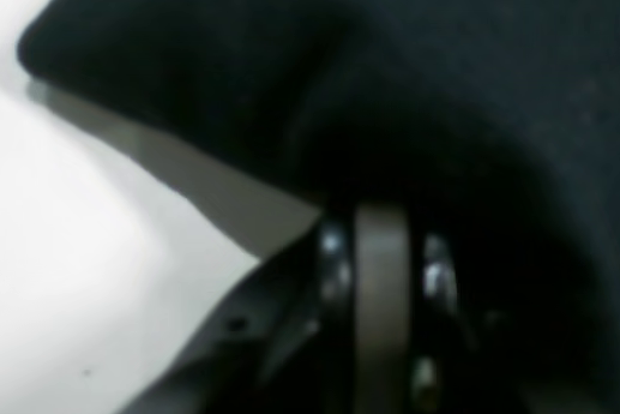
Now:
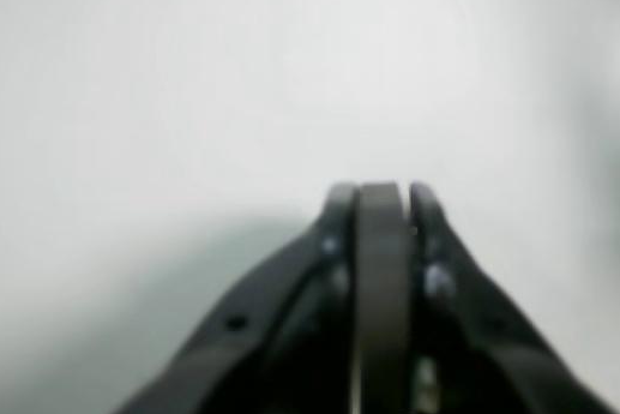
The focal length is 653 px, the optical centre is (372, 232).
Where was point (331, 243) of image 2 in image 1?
on the gripper
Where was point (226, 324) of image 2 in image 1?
on the gripper
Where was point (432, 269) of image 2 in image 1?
on the gripper
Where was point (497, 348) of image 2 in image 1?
on the gripper
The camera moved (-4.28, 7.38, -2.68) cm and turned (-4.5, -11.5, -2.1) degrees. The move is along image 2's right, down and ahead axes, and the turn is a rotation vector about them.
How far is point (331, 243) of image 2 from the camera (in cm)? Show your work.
Same point in image 1: it moves with the camera, so can't triangulate
Depth by eye ≈ 9.8 cm
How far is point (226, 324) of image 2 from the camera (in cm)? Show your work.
Same point in image 1: it moves with the camera, so can't triangulate
Depth by eye ≈ 8.7 cm
